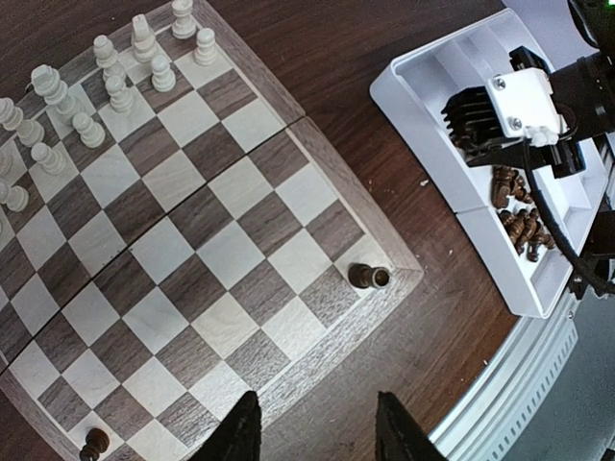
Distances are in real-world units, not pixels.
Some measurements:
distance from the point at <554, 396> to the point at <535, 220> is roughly 9.3 in
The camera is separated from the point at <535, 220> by 11.4 in.
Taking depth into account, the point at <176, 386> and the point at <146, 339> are 1.3 in apart.
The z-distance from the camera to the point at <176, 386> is 6.7 in.
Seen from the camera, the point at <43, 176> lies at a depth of 6.0 in.
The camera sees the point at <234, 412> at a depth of 3.1 in.
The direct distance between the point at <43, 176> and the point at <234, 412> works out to 7.5 in.
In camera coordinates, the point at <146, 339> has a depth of 6.6 in.
